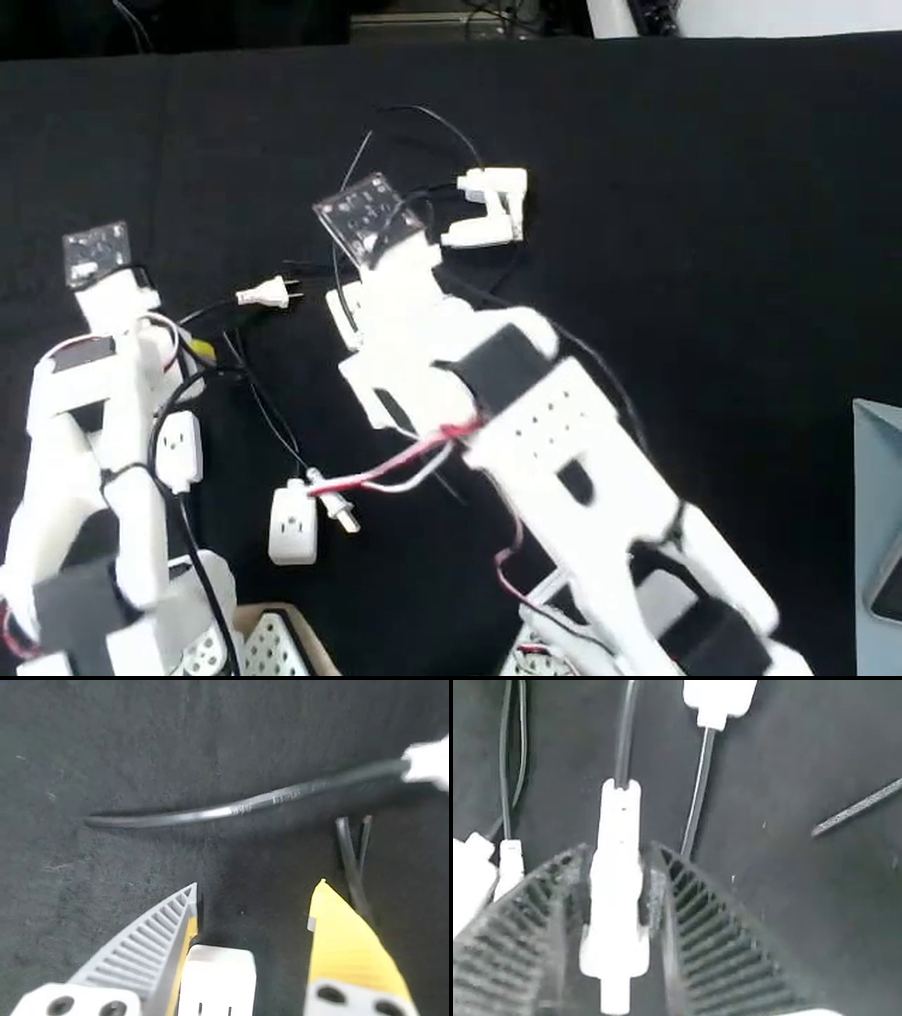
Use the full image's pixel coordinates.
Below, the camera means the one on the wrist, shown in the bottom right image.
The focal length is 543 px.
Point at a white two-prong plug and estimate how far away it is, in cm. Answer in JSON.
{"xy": [616, 911], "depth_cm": 12.3}
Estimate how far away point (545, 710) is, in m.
0.24
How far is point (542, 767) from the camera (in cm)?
24.2
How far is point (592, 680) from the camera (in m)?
0.24
